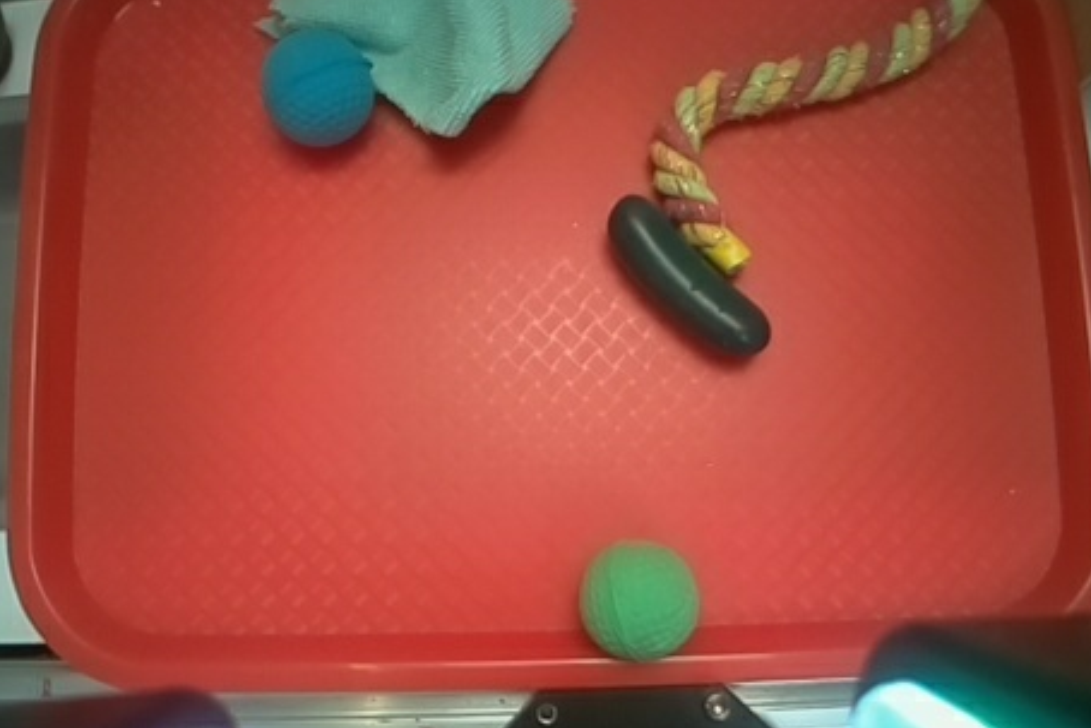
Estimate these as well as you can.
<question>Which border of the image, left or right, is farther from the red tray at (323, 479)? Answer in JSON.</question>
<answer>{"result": "right"}</answer>
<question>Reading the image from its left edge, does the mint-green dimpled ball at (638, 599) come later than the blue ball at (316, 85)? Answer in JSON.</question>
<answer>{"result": "yes"}</answer>
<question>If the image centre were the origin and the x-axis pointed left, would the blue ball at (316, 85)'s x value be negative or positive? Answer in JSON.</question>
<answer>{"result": "positive"}</answer>
